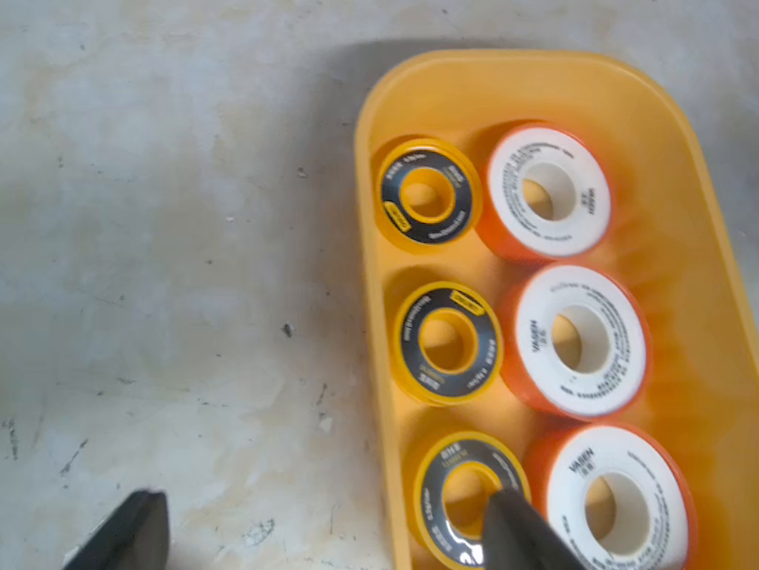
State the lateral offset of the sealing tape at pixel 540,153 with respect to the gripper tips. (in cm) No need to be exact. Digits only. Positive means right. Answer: 11
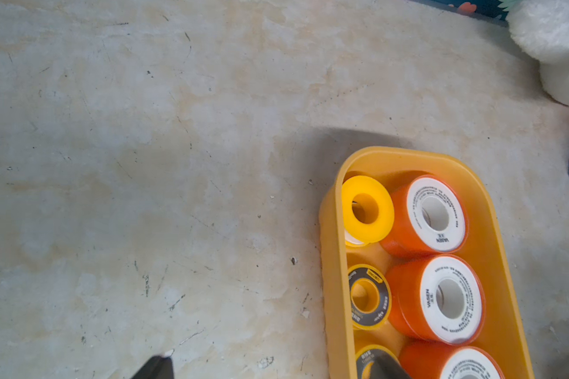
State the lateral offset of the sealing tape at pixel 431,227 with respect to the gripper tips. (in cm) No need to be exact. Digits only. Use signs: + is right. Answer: 14
